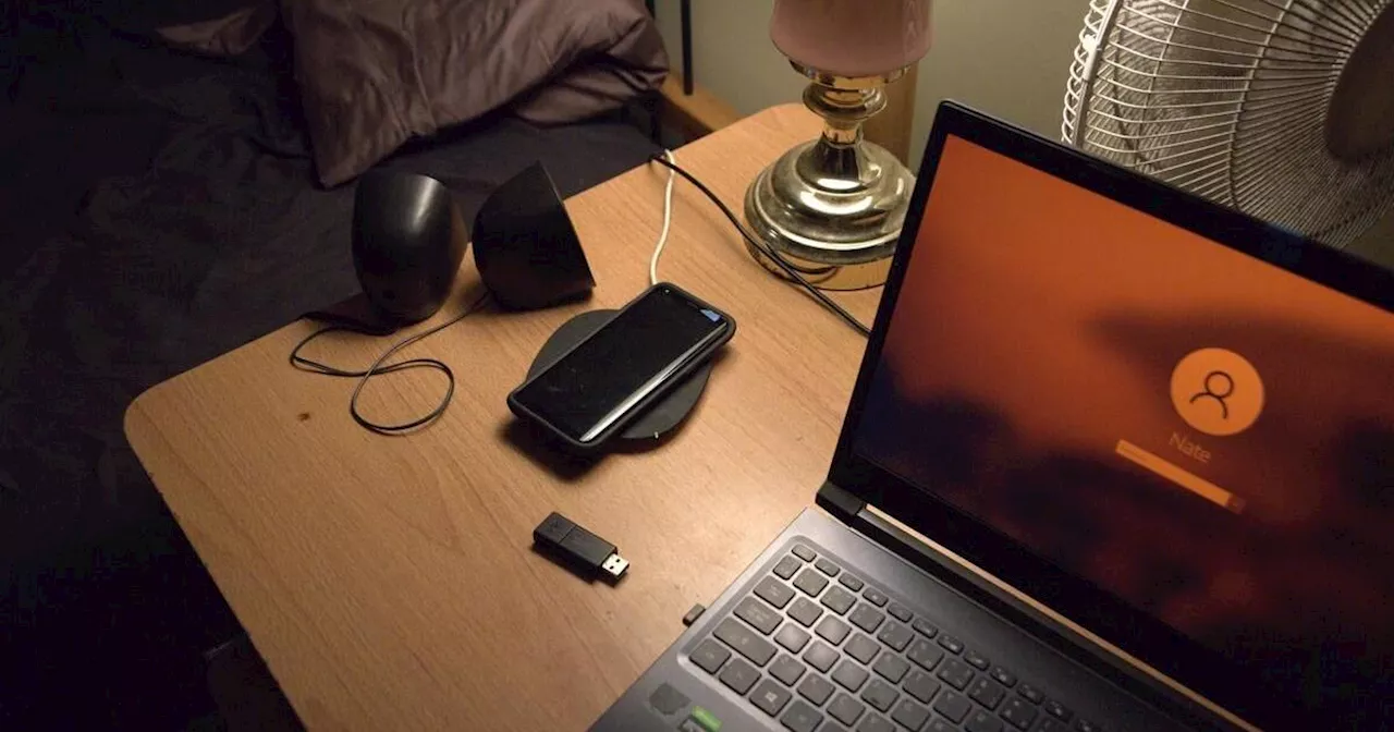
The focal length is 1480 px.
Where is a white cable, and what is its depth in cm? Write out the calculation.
Position in the image: (665, 222)
Endpoints: (651, 284), (672, 150)
Apparent span = sqrt((672 - 651)^2 + (284 - 150)^2) = 136 px
True span ≈ 9.8 cm
Depth = focal length * true span / apparent span = 1480 * 9.8 / 136 = 106.6 cm
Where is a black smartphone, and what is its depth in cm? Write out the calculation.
Position in the image: (623, 366)
Endpoints: (534, 422), (712, 307)
Apparent span = sqrt((712 - 534)^2 + (422 - 307)^2) = 212 px
True span ≈ 13.3 cm
Depth = focal length * true span / apparent span = 1480 * 13.3 / 212 = 92.8 cm
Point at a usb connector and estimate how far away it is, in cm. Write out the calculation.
Position in the image: (578, 548)
Endpoints: (537, 526), (623, 572)
Apparent span = sqrt((623 - 537)^2 + (572 - 526)^2) = 98 px
True span ≈ 5.6 cm
Depth = focal length * true span / apparent span = 1480 * 5.6 / 98 = 84.6 cm
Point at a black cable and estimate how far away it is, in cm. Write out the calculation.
Position in the image: (767, 247)
Endpoints: (656, 155), (870, 333)
Apparent span = sqrt((870 - 656)^2 + (333 - 155)^2) = 278 px
True span ≈ 18.9 cm
Depth = focal length * true span / apparent span = 1480 * 18.9 / 278 = 100.6 cm
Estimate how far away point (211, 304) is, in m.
1.19
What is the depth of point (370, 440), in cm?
91.5
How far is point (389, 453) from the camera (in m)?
0.91
